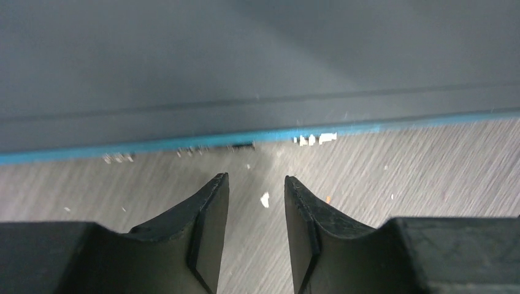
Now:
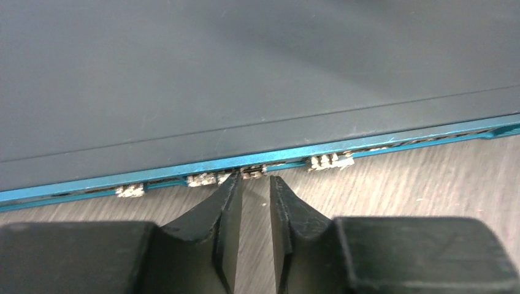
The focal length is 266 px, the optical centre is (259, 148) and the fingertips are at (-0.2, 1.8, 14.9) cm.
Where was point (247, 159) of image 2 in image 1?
[238, 138]
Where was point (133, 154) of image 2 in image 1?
[118, 125]
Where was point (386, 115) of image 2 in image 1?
[379, 104]
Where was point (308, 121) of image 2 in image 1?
[301, 104]
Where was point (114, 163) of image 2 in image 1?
[97, 133]
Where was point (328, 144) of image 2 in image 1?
[318, 129]
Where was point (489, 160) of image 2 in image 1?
[453, 136]
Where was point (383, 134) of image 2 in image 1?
[372, 122]
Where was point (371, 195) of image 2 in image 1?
[346, 162]
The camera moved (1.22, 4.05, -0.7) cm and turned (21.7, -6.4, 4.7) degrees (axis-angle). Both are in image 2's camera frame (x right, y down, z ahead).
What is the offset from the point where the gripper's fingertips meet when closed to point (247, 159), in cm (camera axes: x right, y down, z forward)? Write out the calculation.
Match in image 1: (238, 138)
Lens distortion: small
With the camera's turn undone = (238, 138) rotated by (-21.7, 6.4, -4.7) degrees = (271, 243)
Shift in y = 243 - 159 = 84 px
Pixels from centre = 243 - 148 = 95 px
Depth = (focal length * move down - pixels from centre * move ahead) / shift = (266 * 4.05 - 95 * (-0.7)) / 84 = (1077.3 - (-66.5)) / 84 = 1143.8 / 84 = 13.6 cm
Right of the camera = (x - centre x) * depth / focal length = (247 - 259) * 13.6 / 266 = -0.6 cm
Down from the camera = (y - centre y) * depth / focal length = (159 - 148) * 13.6 / 266 = 0.6 cm
Offset = (right, down, depth) - fingertips = (-0.6, 0.6, 13.6) - (-0.2, 1.8, 14.9) = (-0.4, -1.2, -1.3) cm
Between the fingers? maybe
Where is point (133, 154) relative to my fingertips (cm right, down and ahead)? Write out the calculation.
Match in image 1: (118, 125)
Lens distortion: small
With the camera's turn undone = (118, 125) rotated by (-21.7, 6.4, -4.7) degrees = (151, 237)
Shift in y = 237 - 154 = 83 px
Pixels from centre = 237 - 148 = 89 px
Depth = (focal length * move down - pixels from centre * move ahead) / shift = (266 * 4.05 - 89 * (-0.7)) / 83 = (1077.3 - (-62.3)) / 83 = 1139.6 / 83 = 13.7 cm
Right of the camera = (x - centre x) * depth / focal length = (133 - 259) * 13.7 / 266 = -6.5 cm
Down from the camera = (y - centre y) * depth / focal length = (154 - 148) * 13.7 / 266 = 0.3 cm
Offset = (right, down, depth) - fingertips = (-6.5, 0.3, 13.7) - (-0.2, 1.8, 14.9) = (-6.3, -1.5, -1.2) cm
Between the fingers? no
